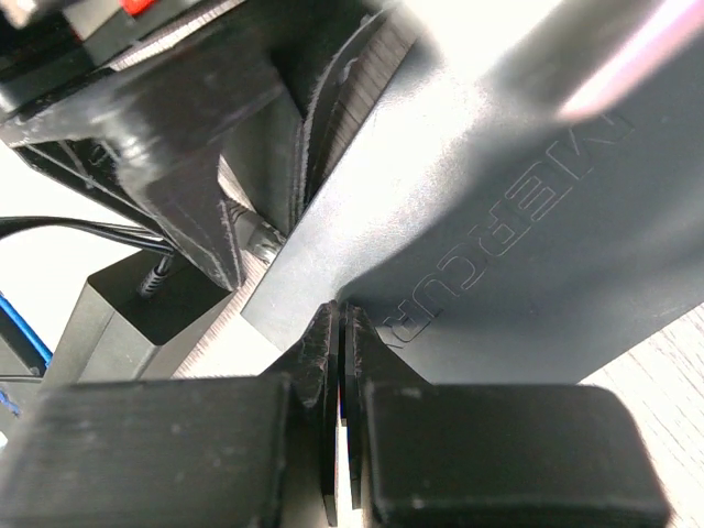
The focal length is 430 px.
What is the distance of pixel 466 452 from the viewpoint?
0.031 metres

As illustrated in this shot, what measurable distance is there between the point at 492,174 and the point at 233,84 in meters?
0.069

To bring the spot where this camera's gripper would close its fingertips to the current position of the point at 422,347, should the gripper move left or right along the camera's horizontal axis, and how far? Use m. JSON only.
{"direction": "right", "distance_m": 0.026}

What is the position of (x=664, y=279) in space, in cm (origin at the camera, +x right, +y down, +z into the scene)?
(8.1, 0.4, 11.2)

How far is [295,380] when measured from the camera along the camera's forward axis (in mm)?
82

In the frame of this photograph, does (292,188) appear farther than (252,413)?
Yes

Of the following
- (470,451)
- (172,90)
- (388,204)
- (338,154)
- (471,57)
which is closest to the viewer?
(470,451)

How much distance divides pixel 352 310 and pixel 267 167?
0.054 meters

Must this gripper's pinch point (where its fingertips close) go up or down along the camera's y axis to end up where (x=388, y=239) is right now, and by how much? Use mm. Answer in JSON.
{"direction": "up", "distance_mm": 26}

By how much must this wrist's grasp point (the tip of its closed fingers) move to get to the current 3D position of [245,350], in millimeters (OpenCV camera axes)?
(-52, 26, 68)

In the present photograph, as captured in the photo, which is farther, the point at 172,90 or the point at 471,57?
the point at 471,57

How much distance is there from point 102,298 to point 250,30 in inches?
4.22

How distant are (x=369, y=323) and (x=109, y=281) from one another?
99 millimetres

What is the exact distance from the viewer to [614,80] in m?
0.099

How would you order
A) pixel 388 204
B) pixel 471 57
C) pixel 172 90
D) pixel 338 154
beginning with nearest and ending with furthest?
pixel 172 90 → pixel 471 57 → pixel 388 204 → pixel 338 154

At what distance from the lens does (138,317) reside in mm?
153

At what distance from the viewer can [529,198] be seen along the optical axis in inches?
4.52

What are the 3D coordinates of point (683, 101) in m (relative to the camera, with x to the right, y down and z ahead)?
(0.075, -0.037, 0.097)

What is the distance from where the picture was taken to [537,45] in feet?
0.333

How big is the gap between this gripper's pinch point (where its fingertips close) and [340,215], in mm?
35

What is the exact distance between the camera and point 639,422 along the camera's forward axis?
150 mm

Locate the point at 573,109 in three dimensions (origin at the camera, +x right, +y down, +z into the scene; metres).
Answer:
(0.053, -0.037, 0.104)

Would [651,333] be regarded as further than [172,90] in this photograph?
Yes

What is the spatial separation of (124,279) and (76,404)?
0.140 m

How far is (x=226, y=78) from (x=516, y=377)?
0.387 feet

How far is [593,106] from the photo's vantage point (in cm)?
10.2

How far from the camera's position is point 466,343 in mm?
138
